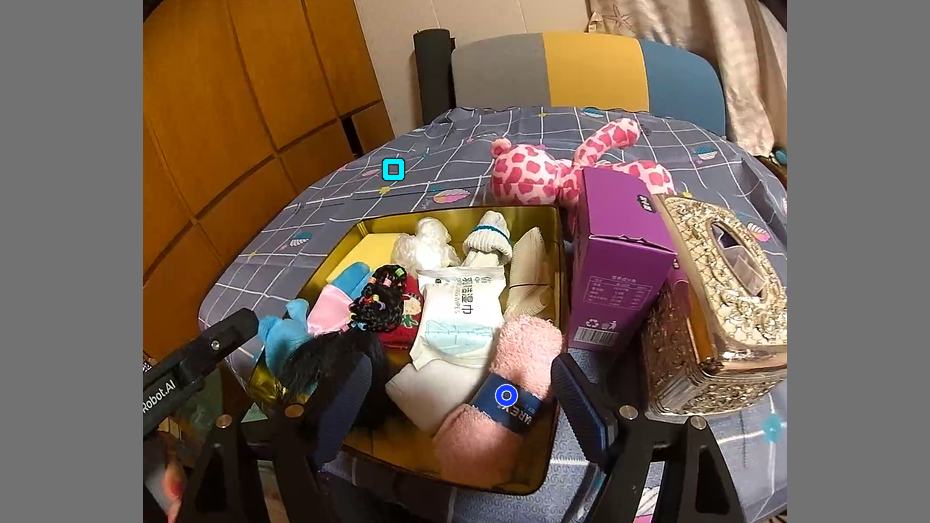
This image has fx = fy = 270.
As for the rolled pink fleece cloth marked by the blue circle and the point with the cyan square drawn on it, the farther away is the point with the cyan square drawn on it.
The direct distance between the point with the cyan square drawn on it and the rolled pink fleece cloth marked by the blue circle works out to 63.3 cm.
